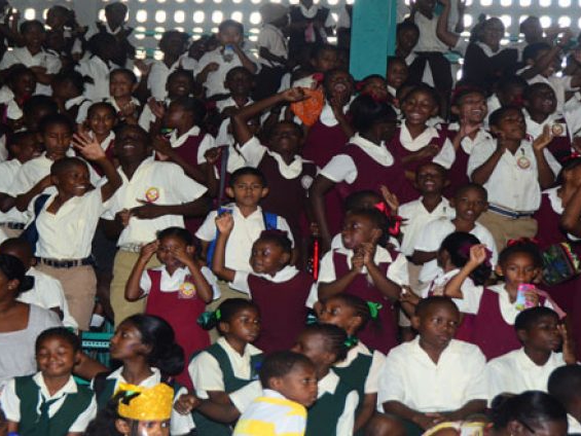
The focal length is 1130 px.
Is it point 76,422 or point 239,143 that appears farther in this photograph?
point 239,143

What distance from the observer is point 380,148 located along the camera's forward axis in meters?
7.90

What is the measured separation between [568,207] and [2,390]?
11.7 ft

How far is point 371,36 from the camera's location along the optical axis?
9316 millimetres

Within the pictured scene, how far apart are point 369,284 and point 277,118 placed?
3.28m

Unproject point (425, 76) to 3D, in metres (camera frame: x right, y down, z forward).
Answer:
(1.33, -1.40, 11.21)

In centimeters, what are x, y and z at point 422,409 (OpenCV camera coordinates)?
(69, 101, 597)

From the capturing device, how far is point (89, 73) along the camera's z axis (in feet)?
37.5

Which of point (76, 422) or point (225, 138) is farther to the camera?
point (225, 138)

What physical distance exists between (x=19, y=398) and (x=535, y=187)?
4059 millimetres

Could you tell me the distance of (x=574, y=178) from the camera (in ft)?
24.2

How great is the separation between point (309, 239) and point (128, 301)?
1.74 metres

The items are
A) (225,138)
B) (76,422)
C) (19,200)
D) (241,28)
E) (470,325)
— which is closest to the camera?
(76,422)

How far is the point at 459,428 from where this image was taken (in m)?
5.40

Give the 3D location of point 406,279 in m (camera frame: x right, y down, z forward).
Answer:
(0.69, 0.36, 6.73)

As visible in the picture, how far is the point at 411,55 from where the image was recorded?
1134cm

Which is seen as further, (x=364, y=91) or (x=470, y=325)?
(x=364, y=91)

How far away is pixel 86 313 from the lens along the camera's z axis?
7.18m

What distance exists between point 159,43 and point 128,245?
5080 millimetres

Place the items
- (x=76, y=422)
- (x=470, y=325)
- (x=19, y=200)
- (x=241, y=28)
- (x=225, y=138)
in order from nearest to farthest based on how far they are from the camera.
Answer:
(x=76, y=422) < (x=470, y=325) < (x=19, y=200) < (x=225, y=138) < (x=241, y=28)

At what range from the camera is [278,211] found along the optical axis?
26.0 ft

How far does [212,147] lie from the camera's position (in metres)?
8.43

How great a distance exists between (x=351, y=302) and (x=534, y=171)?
7.88ft
